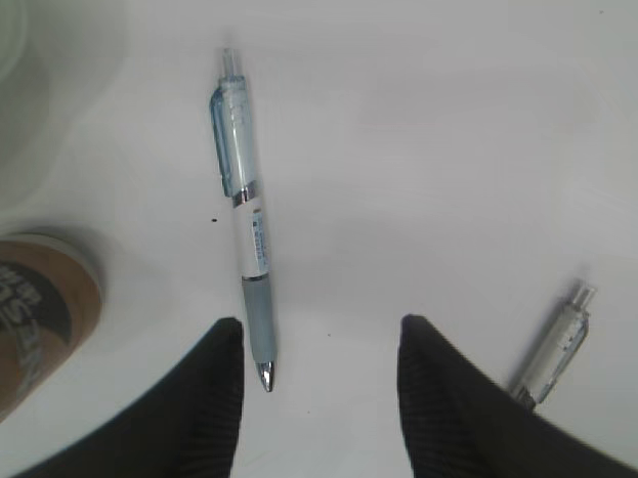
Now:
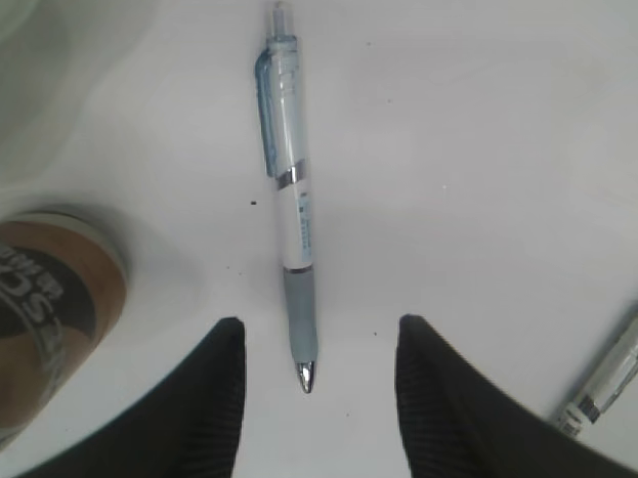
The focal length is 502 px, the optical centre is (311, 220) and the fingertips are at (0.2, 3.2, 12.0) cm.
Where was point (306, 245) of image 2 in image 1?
[261, 256]
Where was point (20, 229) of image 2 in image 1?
[7, 247]
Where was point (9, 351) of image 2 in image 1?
out of view
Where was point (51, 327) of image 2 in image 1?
[29, 327]
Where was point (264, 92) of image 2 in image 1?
[218, 124]
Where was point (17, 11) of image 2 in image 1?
[9, 58]
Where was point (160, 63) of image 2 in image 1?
[130, 100]
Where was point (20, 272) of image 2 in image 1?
[3, 281]
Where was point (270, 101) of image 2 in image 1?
[224, 131]
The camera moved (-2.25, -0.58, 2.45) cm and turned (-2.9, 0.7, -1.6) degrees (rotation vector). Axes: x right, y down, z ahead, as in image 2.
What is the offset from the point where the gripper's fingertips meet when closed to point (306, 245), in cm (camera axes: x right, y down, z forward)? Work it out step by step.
Same point in image 1: (261, 256)
Lens distortion: small
Corrected for the turn = (261, 256) rotated by (2.9, -0.7, 1.6) degrees = (254, 229)
Shift in x = 254 - 306 = -52 px
Pixels from centre = 254 - 311 = -57 px
Depth = (focal length * move right - pixels from centre * move ahead) / shift = (502 * (-2.25) - (-57) * 2.45) / (-52) = (-1129.5 - (-139.65)) / (-52) = -989.85 / (-52) = 19.0 cm
Right of the camera = (x - centre x) * depth / focal length = (306 - 311) * 19.0 / 502 = -0.2 cm
Down from the camera = (y - centre y) * depth / focal length = (245 - 220) * 19.0 / 502 = 0.9 cm
Offset = (right, down, depth) - fingertips = (-0.2, 0.9, 19.0) - (0.2, 3.2, 12.0) = (-0.4, -2.3, 7.0) cm
If I closed now, would that point be between the fingertips? no
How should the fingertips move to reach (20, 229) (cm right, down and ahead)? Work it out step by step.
Same point in image 1: (7, 247)
Lens distortion: small
Corrected for the turn = (7, 247) rotated by (2.9, -0.7, 1.6) degrees = (-1, 213)
Shift in x = -1 - 20 = -21 px
Pixels from centre = -1 - 311 = -312 px
Depth = (focal length * move right - pixels from centre * move ahead) / shift = (502 * (-2.25) - (-312) * 2.45) / (-21) = (-1129.5 - (-764.4)) / (-21) = -365.1 / (-21) = 17.4 cm
Right of the camera = (x - centre x) * depth / focal length = (20 - 311) * 17.4 / 502 = -10.1 cm
Down from the camera = (y - centre y) * depth / focal length = (229 - 220) * 17.4 / 502 = 0.3 cm
Offset = (right, down, depth) - fingertips = (-10.1, 0.3, 17.4) - (0.2, 3.2, 12.0) = (-10.3, -2.9, 5.4) cm
If I closed now, would that point be between the fingertips? no
